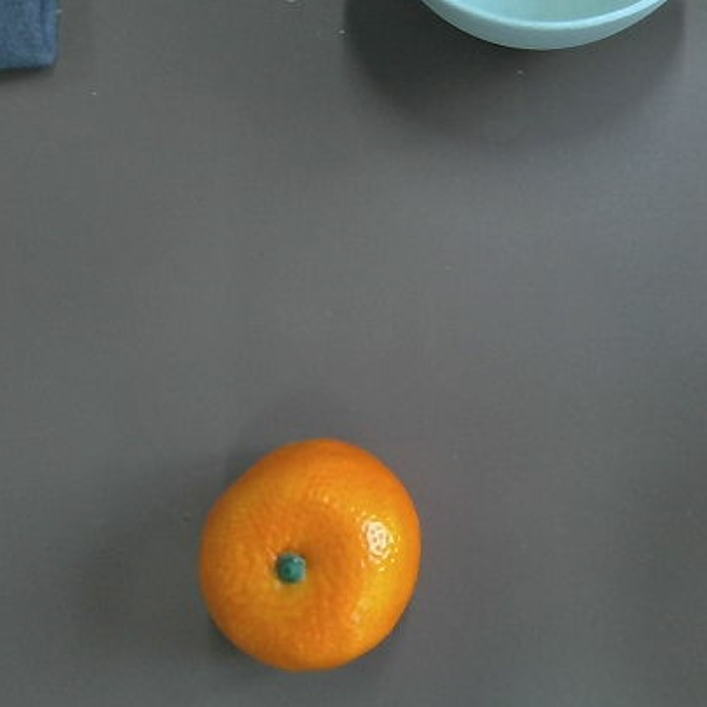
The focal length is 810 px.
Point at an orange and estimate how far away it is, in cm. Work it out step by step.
Position in the image: (309, 557)
Endpoints: (230, 639), (395, 475)
Size in pixels = √((395 − 230)² + (639 − 475)²) = 233 px
Physical size ≈ 7.1 cm
Depth = focal length × physical size ÷ size in pixels = 810 × 7.1 ÷ 233 = 24.7 cm
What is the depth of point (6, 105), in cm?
32.4
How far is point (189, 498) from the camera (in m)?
0.301
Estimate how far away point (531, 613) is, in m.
0.294
